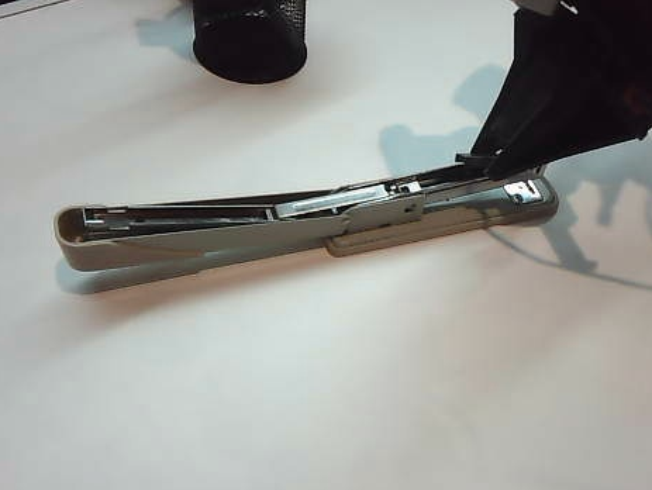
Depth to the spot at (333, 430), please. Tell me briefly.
Maybe 0.305 metres.
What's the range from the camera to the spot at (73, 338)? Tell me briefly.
0.330 metres.
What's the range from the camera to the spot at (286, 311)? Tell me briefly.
0.348 metres from the camera.
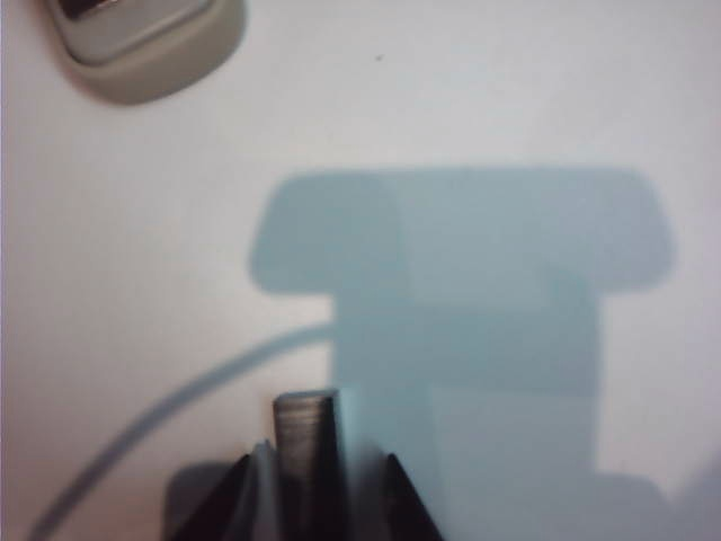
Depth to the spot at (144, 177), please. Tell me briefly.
Maybe 0.108 metres.
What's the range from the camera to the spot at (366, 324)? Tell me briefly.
0.105 metres.
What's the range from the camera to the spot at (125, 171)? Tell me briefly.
0.108 metres from the camera.
